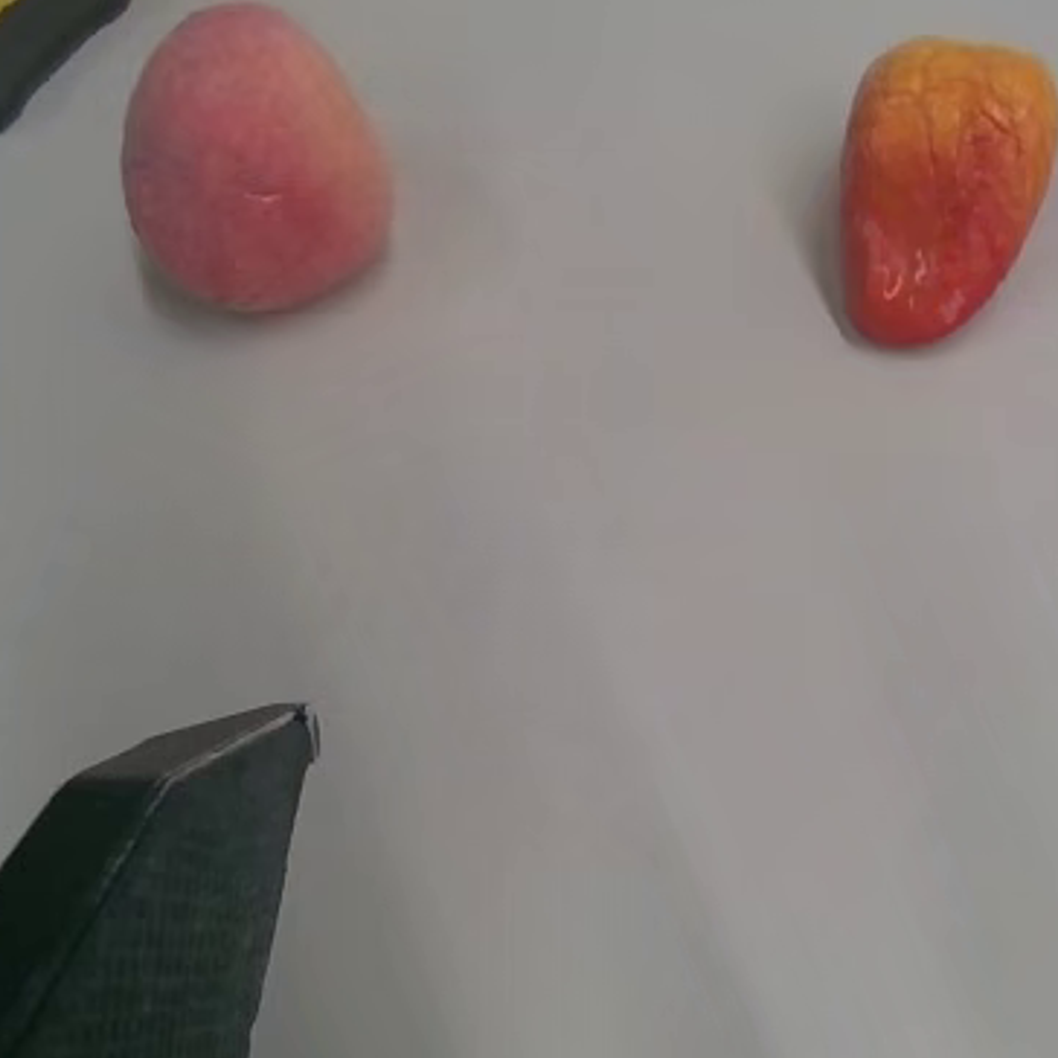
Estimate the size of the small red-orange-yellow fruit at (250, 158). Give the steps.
Actual size ≈ 6.2 cm
Endpoints: (134, 226), (352, 99)
Size in the image = √((352 − 134)² + (226 − 99)²) = 252 px
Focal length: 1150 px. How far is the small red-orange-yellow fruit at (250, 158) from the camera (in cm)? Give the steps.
Distance from the camera = focal length × actual size ÷ size in the image = 1150 × 6.2 ÷ 252 = 28.3 cm
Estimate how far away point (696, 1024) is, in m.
0.22
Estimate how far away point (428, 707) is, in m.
0.26
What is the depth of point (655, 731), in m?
0.25
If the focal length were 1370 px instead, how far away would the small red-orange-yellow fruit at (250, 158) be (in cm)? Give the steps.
Distance from the camera = focal length × actual size ÷ size in the image = 1370 × 6.2 ÷ 252 = 33.7 cm
